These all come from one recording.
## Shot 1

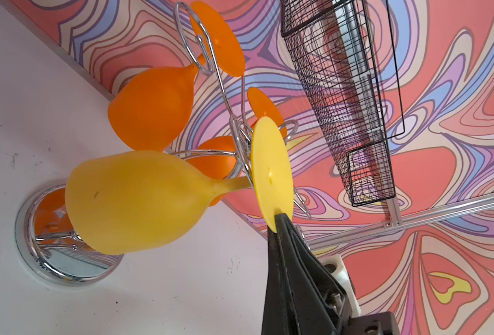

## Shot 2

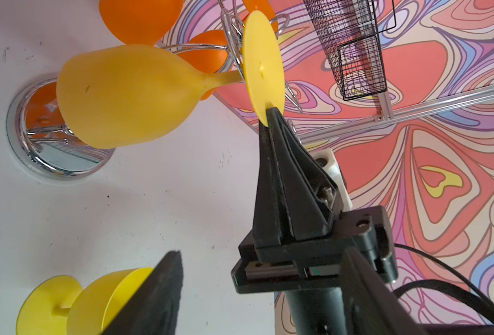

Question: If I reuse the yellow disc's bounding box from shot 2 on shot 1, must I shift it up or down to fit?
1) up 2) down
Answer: 2)

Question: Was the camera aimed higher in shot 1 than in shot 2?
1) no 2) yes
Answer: 2)

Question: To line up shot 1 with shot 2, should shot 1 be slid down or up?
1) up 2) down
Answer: 1)

